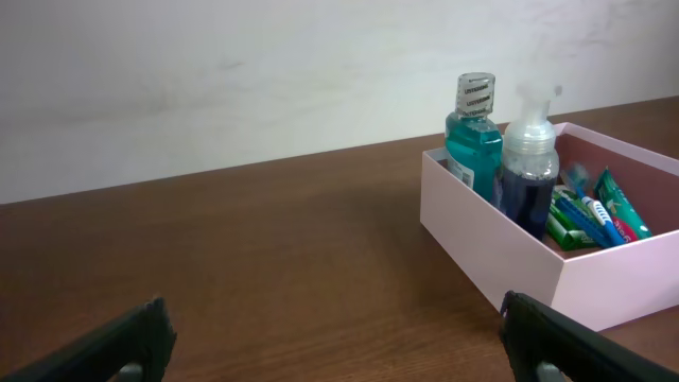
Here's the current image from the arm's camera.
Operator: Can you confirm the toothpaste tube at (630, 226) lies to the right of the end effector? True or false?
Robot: True.
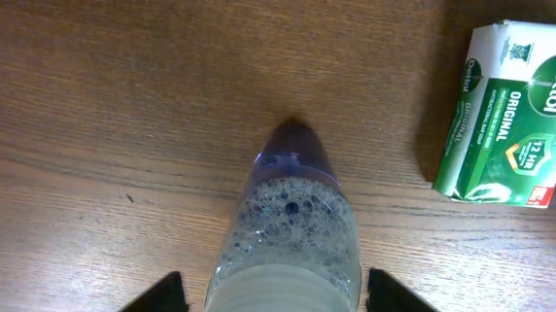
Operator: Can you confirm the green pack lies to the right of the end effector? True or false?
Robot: True.
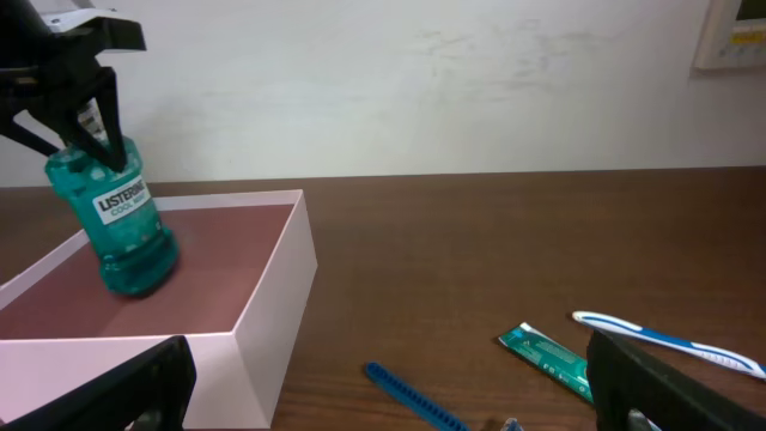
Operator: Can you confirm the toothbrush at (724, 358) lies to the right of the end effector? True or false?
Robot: True.
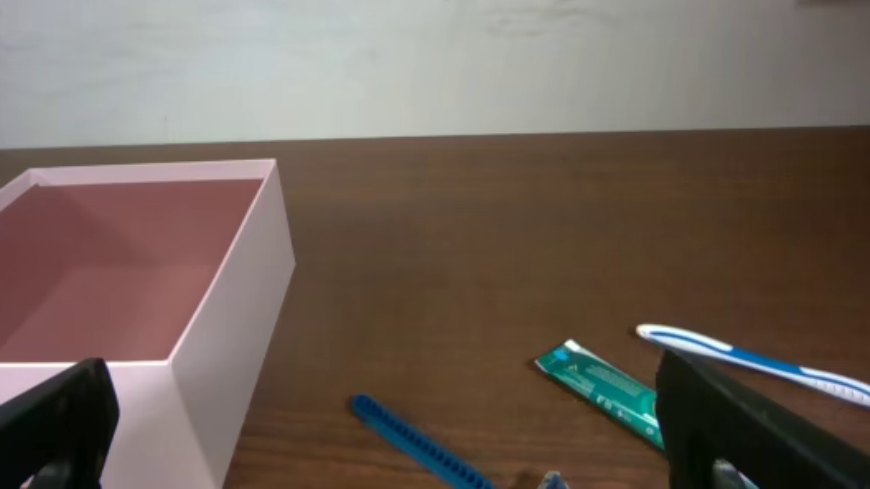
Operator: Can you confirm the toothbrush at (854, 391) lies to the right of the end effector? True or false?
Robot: True.
